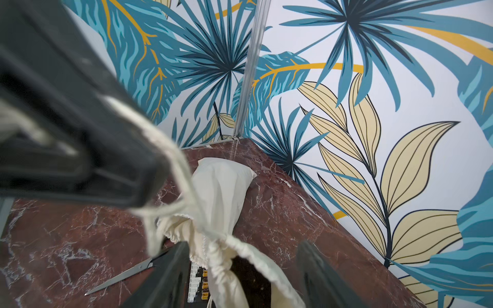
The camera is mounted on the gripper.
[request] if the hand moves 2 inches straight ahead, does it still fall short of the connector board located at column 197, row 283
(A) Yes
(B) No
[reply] A
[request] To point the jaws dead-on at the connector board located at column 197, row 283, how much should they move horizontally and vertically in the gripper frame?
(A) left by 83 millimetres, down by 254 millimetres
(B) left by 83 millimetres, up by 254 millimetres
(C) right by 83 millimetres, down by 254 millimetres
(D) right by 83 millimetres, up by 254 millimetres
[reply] A
